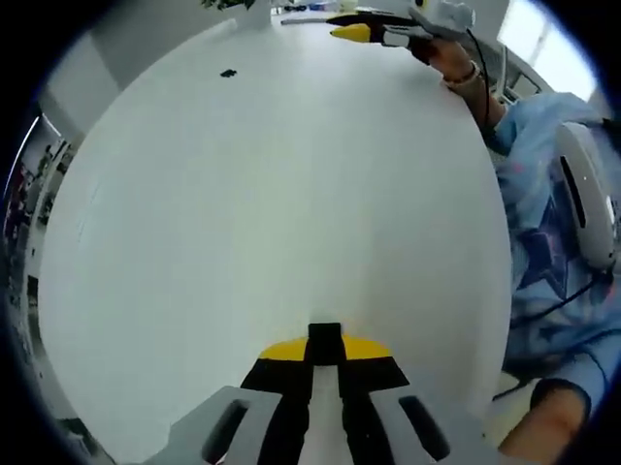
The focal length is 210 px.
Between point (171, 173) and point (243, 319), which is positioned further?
point (171, 173)

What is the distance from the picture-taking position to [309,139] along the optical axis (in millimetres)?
164

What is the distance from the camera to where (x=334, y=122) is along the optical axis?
0.560 feet

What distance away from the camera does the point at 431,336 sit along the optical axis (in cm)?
11.4

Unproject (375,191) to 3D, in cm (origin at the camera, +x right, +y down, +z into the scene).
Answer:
(4.1, -3.9, 14.6)

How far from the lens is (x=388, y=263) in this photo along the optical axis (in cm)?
13.0

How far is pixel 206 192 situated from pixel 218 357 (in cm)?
13.0

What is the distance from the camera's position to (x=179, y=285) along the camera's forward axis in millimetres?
128

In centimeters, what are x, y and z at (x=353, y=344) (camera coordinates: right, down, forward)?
(1.7, 5.0, 9.3)

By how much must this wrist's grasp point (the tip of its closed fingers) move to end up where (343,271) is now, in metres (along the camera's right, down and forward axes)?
(0.017, -0.032, 0.005)

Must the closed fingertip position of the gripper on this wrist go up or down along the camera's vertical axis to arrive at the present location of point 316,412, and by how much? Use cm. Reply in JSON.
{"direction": "down", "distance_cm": 5.9}

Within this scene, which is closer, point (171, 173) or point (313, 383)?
point (313, 383)

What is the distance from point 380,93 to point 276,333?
0.267m

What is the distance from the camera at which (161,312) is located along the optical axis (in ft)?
0.396

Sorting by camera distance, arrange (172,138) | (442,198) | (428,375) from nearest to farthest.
(428,375)
(442,198)
(172,138)

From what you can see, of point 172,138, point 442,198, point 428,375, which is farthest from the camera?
point 172,138

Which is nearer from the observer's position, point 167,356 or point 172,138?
point 167,356

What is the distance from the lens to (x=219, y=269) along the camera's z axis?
13.1 cm

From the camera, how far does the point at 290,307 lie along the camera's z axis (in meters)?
0.123

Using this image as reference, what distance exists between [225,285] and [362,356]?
0.098 m

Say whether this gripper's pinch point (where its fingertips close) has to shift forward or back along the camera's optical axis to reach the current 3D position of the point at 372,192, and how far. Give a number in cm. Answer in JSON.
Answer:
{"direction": "forward", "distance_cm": 2.2}

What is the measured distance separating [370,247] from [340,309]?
45mm

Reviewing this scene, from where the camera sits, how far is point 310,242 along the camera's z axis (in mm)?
135

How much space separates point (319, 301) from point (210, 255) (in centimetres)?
8.5

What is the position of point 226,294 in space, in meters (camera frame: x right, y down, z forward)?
(-0.063, 0.035, 0.126)

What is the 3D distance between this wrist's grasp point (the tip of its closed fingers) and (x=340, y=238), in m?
0.057

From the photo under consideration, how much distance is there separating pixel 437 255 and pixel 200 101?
33.5 centimetres
